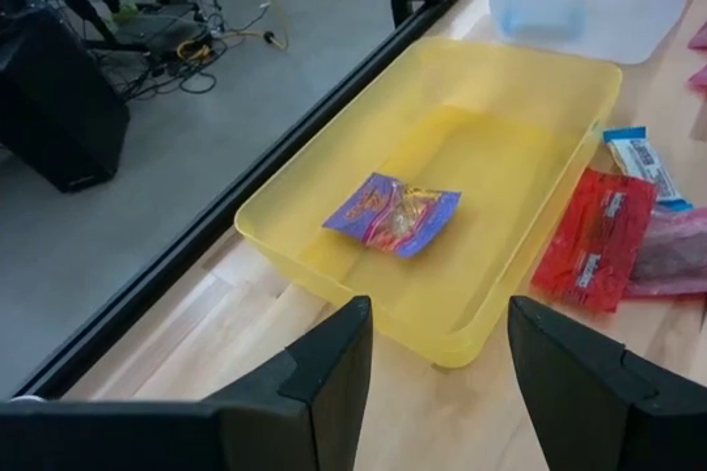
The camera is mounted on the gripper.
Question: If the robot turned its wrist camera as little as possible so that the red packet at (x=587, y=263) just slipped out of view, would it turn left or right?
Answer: Left.

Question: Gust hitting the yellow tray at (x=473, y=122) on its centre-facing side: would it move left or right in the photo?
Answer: Right.

